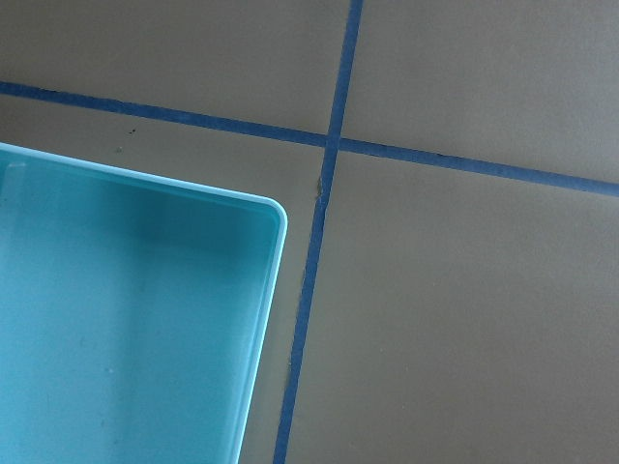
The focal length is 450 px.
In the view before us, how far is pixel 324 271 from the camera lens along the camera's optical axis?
0.367 m

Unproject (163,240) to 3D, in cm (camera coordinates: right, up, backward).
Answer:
(-11.9, -0.8, -36.3)

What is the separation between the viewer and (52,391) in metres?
0.366

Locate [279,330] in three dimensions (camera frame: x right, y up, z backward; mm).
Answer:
(-26, -82, -368)

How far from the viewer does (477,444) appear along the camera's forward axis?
373 millimetres

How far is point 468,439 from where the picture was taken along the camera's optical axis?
37.2 cm

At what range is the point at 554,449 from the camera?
373mm

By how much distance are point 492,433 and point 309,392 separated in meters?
0.157

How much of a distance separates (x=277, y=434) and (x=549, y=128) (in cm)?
33.7

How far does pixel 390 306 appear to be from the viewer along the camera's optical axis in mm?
368

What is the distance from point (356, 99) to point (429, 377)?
0.237m

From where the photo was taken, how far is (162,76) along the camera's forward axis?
14.17 inches

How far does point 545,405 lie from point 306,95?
0.325 metres

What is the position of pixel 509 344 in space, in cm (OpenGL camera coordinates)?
(16.4, -9.4, -37.0)

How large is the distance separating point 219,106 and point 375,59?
132 millimetres

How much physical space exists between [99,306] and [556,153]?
393 mm

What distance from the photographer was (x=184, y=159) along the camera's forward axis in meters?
0.362

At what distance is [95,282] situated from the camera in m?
0.363
